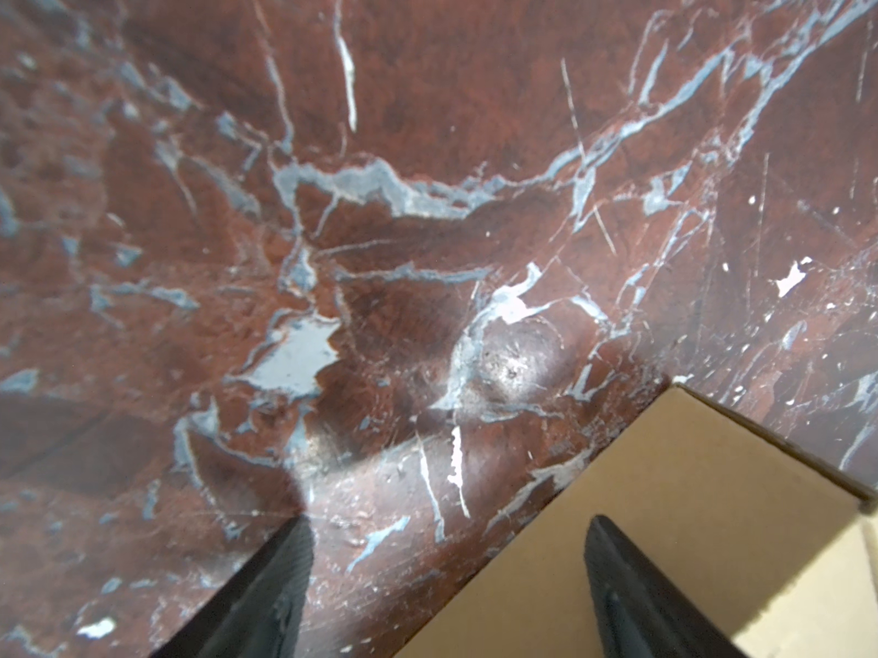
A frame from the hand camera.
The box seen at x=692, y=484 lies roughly 6.9 cm from the fingertips.
